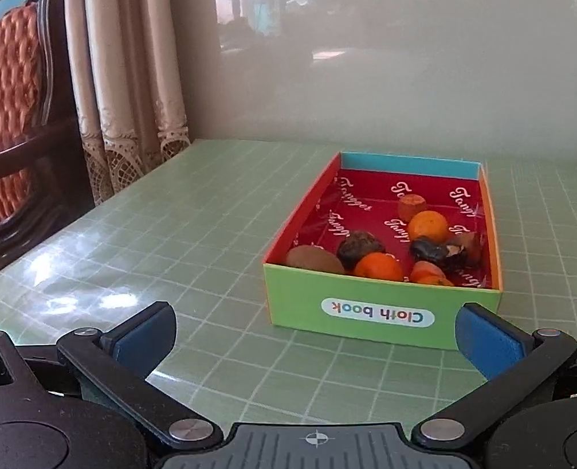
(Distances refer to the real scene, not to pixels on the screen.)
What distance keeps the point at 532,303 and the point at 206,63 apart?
65.5 cm

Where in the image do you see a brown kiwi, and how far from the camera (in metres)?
(314, 259), 0.300 metres

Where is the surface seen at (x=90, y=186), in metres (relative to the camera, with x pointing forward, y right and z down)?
(0.793, -0.400, -0.091)

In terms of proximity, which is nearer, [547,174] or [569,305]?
[569,305]

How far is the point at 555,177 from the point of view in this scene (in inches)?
19.53

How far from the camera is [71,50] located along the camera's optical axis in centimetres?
61.9

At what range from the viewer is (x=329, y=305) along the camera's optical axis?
282 millimetres

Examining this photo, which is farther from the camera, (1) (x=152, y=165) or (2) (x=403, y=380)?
(1) (x=152, y=165)

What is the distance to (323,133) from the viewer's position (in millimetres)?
698

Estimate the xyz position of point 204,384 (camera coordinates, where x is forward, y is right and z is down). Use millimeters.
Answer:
(264, -55, 98)

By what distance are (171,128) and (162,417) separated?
724 mm

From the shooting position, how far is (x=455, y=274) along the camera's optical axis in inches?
12.56

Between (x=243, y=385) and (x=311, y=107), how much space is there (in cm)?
52.5

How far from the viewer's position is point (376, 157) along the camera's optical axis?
1.489 feet

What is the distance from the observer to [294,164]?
594mm

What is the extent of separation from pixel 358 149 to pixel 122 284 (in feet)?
1.39

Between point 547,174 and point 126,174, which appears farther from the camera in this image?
point 126,174

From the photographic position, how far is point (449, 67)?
0.56 meters
